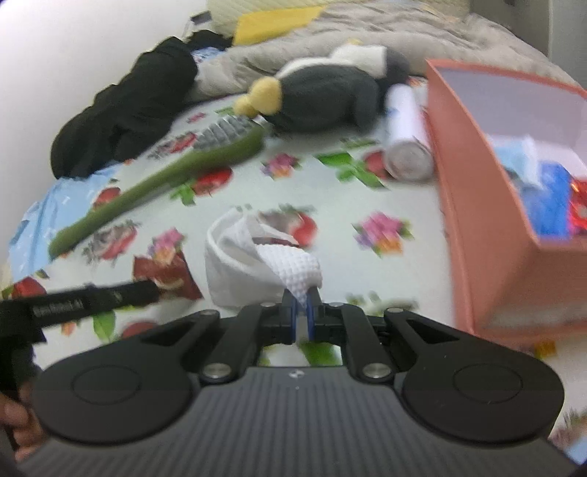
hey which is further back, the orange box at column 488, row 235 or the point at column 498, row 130 The point at column 498, row 130.
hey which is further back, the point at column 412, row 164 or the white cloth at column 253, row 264 The point at column 412, row 164.
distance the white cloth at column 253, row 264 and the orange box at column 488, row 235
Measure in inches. 5.5in.
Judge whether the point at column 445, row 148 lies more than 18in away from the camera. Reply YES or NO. NO.
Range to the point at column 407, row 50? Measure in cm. 49.9cm.
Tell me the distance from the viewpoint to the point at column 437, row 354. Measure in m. 0.058m.
